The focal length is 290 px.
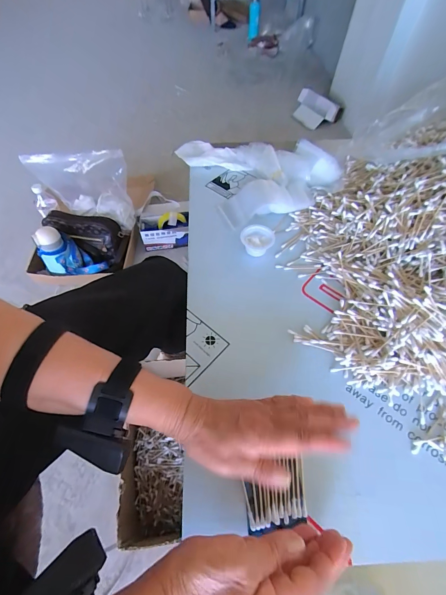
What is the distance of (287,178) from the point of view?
56.3 cm

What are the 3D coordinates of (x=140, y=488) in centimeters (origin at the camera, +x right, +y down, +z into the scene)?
(-18.2, 41.9, 63.1)

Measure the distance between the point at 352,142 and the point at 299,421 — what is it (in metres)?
0.54

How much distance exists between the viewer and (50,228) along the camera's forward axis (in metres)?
0.87

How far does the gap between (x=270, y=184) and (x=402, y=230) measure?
23.5 centimetres

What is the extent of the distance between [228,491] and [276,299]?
24.9 centimetres

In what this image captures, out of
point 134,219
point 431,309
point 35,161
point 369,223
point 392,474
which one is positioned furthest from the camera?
point 134,219

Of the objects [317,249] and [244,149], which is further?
[244,149]

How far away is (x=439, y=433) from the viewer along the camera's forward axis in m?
0.33

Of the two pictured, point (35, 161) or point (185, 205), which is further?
point (185, 205)

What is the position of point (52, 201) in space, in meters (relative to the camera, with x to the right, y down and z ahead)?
(-0.603, -0.339, 1.014)

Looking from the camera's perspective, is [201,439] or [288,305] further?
[288,305]

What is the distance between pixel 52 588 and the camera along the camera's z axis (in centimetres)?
20.6

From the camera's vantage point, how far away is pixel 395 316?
0.38m

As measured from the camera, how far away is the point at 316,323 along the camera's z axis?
403 mm

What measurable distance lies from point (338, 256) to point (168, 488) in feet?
1.95

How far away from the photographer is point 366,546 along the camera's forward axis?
280 millimetres

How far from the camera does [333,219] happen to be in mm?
490

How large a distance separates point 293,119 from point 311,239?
4.903ft

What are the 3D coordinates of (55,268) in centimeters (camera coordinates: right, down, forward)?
(-53.5, -9.2, 91.5)

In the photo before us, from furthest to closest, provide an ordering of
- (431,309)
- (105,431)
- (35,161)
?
(35,161), (431,309), (105,431)

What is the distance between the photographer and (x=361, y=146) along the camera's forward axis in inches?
21.92

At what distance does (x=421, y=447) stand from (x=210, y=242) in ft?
1.33
